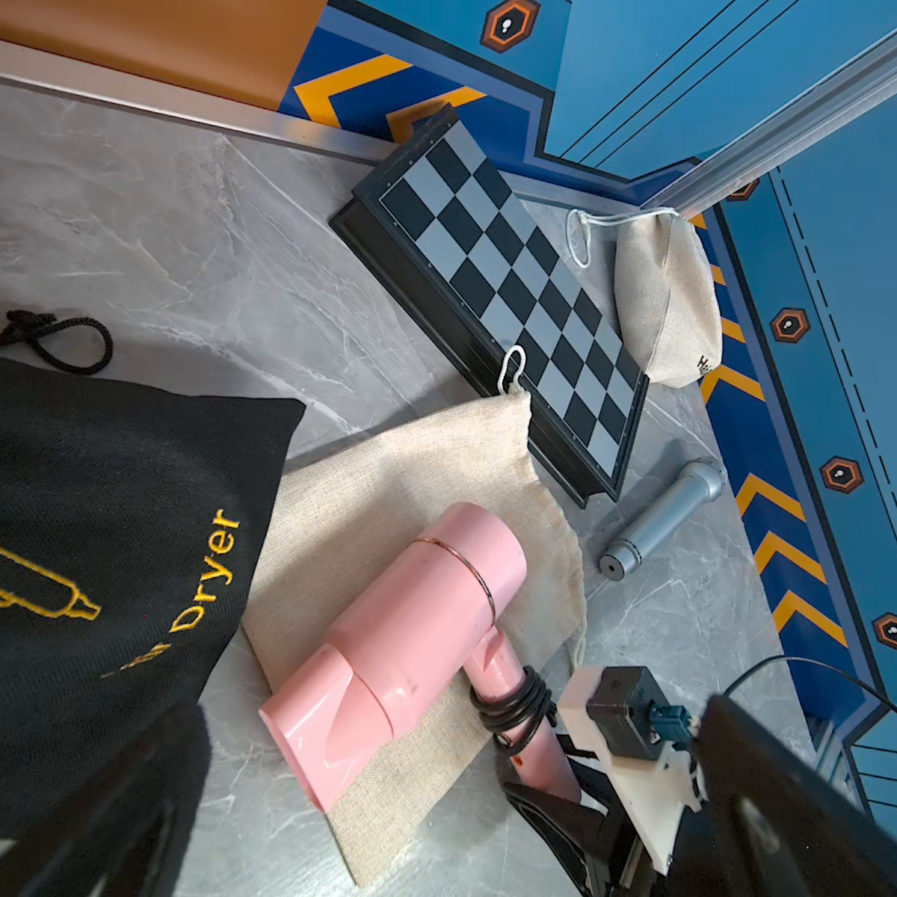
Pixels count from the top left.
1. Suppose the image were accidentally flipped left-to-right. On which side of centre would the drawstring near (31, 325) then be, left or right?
right
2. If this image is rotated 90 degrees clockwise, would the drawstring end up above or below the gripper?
above
